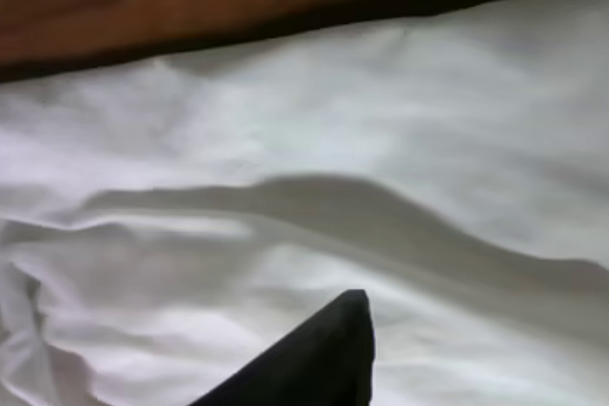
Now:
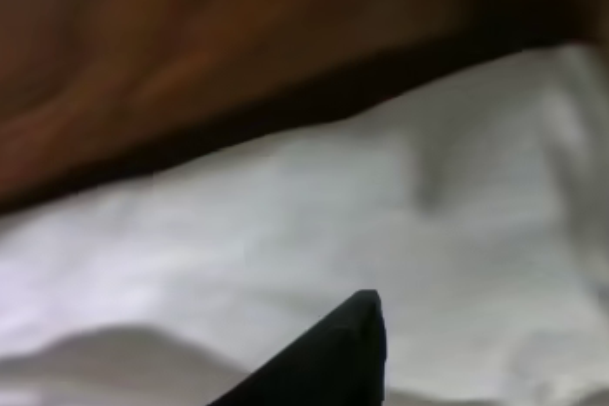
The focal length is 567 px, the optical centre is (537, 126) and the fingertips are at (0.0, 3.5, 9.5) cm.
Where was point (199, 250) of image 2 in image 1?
[462, 103]
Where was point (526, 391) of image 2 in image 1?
out of view
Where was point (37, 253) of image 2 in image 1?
[276, 84]
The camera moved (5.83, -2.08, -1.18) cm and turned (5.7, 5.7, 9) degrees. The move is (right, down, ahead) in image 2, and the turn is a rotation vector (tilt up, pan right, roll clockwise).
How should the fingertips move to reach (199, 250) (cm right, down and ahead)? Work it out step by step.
Match in image 1: (462, 103)
Lens distortion: small
With the camera's turn undone = (462, 103) rotated by (-5.7, -5.7, -9) degrees = (405, 176)
Parallax in x = 405 − 199 = 206 px
Pixels from centre = 405 − 537 = -132 px
Depth = (focal length × move right − pixels from centre × move ahead) ÷ parallax = (567 × 5.83 − (-132) × (-1.18)) ÷ 206 = (3305.61 − 155.76) ÷ 206 = 3149.85 ÷ 206 = 15.3 cm
Right of the camera = (x − centre x) × depth ÷ focal length = (199 − 537) × 15.3 ÷ 567 = -9.1 cm
Down from the camera = (y − centre y) × depth ÷ focal length = (250 − 126) × 15.3 ÷ 567 = 3.3 cm
From the fingertips = (right, down, depth) − fingertips = (-9.1, 3.3, 15.3) − (0.0, 3.5, 9.5) = (-9.1, -0.2, 5.8) cm
Is that point where the fingertips would close? no
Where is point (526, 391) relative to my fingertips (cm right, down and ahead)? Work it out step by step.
Match in image 1: out of view, so can't triangulate
Estimated depth ≈ 14.6 cm
Right of the camera = (x − centre x) × depth ÷ focal length = (526 − 537) × 14.6 ÷ 567 = -0.3 cm
Down from the camera = (y − centre y) × depth ÷ focal length = (391 − 126) × 14.6 ÷ 567 = 6.8 cm
From the fingertips = (right, down, depth) − fingertips = (-0.3, 6.8, 14.6) − (0.0, 3.5, 9.5) = (-0.3, 3.3, 5.1) cm
Is that point where the fingertips would close? no
